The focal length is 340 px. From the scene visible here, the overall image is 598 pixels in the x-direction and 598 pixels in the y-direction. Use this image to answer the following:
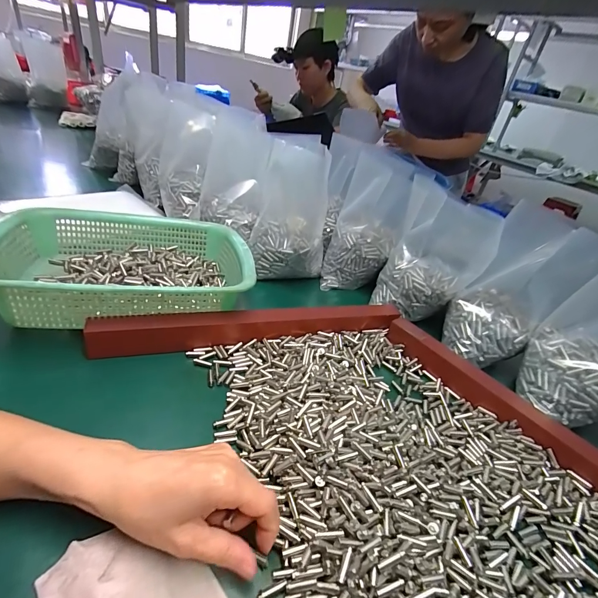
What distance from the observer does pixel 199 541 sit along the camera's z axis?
0.213 m

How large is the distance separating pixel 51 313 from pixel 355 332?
1.183 ft

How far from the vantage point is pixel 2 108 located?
3.909 feet

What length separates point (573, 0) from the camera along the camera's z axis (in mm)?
526

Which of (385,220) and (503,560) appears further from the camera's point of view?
(385,220)

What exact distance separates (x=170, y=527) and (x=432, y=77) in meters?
1.224

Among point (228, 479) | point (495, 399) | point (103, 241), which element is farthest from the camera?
point (103, 241)

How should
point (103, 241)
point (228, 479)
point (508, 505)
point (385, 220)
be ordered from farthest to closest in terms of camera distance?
1. point (385, 220)
2. point (103, 241)
3. point (508, 505)
4. point (228, 479)

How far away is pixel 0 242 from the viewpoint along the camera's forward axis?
1.277ft

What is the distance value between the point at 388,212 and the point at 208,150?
1.189 ft

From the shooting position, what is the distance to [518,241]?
43.3 centimetres

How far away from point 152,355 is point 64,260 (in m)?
0.230

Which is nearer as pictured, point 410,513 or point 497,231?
point 410,513

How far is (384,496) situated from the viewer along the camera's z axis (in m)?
0.270

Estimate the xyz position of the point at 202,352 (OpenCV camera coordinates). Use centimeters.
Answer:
(-11.4, 6.3, 39.7)

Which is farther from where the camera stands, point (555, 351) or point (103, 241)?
point (103, 241)

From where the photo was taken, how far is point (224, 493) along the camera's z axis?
209 mm

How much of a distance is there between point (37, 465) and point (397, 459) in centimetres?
26.9

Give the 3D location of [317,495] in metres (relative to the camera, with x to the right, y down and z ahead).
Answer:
(0.015, 0.158, 0.270)

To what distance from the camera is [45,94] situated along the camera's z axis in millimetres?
1270

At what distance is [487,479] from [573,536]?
0.075 m

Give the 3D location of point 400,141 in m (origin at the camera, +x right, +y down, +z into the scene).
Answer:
(0.342, -0.530, 1.133)

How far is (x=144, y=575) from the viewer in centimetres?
21.5
